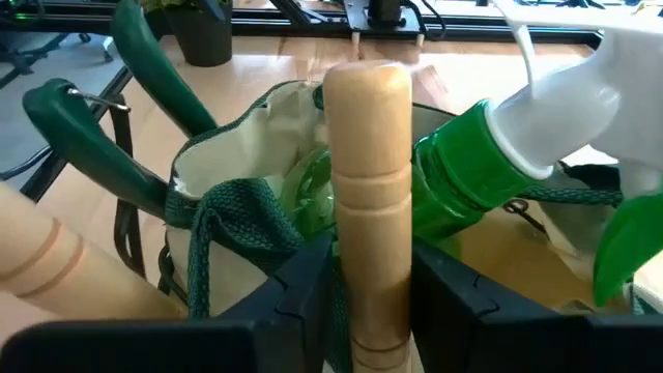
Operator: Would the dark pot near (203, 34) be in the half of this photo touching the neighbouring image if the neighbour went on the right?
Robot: no
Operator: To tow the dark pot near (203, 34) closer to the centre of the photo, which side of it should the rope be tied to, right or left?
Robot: right
